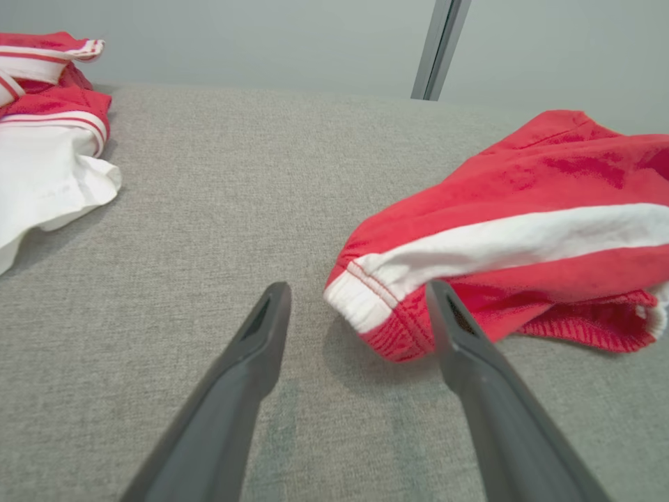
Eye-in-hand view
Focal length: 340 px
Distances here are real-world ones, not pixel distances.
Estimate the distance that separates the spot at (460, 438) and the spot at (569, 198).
14.3 cm
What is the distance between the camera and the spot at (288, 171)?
24.7 cm
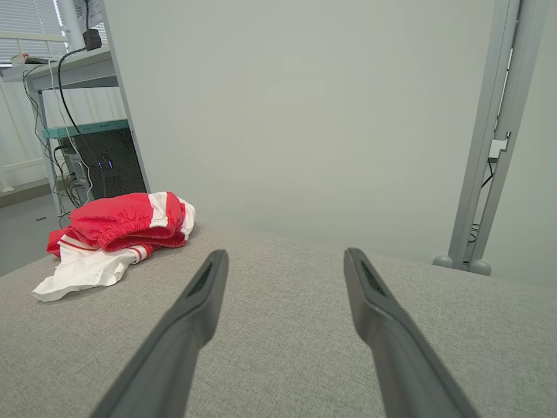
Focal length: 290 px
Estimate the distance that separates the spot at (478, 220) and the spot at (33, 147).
270.5 cm
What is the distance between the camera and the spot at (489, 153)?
53.4 cm
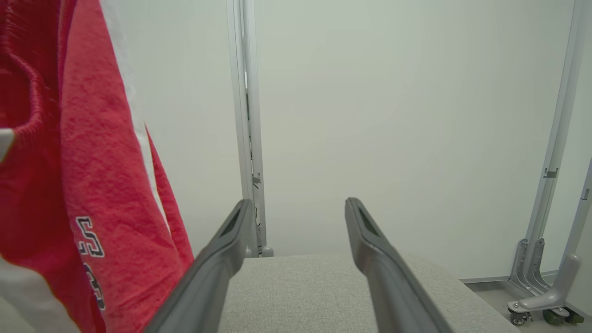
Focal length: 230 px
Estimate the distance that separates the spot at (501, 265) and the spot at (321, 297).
90.4 cm
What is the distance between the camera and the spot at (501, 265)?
84.8 cm
